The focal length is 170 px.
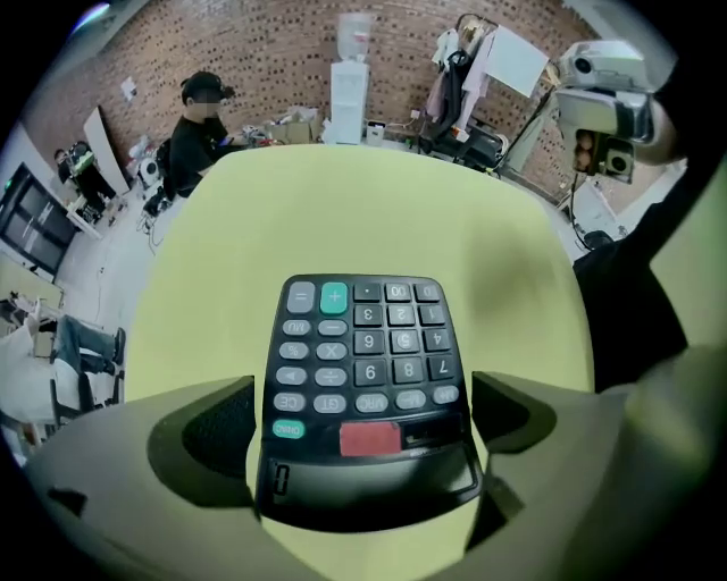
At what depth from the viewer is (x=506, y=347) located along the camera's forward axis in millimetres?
131

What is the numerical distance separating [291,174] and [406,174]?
0.149m

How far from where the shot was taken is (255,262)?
13.5cm

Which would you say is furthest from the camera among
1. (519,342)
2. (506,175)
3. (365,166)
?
(506,175)

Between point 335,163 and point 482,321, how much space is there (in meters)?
0.251

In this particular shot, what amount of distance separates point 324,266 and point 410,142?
215.7 centimetres

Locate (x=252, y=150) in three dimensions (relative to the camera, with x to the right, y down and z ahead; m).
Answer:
(-0.182, -0.228, 0.197)

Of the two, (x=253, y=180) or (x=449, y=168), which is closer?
(x=253, y=180)

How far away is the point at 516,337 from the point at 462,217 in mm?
148

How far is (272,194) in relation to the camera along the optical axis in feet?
0.545

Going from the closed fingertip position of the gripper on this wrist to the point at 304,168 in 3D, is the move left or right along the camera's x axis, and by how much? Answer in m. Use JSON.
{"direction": "left", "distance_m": 0.088}

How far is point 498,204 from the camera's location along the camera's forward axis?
208 millimetres

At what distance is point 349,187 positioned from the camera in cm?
18.0

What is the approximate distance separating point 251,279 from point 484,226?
26.1 centimetres

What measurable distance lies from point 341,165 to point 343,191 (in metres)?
0.057

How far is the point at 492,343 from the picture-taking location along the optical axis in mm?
133

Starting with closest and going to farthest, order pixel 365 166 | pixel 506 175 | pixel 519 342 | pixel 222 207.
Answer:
pixel 519 342 → pixel 222 207 → pixel 365 166 → pixel 506 175

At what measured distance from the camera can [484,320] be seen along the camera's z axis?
140mm

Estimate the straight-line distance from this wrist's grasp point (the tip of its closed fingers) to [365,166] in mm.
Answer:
238

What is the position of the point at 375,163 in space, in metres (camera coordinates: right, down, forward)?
(0.011, -0.175, 0.202)

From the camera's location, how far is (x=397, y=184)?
19.1cm

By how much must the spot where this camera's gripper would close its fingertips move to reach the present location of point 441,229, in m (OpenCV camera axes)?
(0.072, -0.122, 0.062)

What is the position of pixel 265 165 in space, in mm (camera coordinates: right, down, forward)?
(-142, -178, 185)

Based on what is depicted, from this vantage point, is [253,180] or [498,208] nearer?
[253,180]

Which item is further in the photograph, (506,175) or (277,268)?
(506,175)

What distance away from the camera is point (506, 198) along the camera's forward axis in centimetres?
21.9
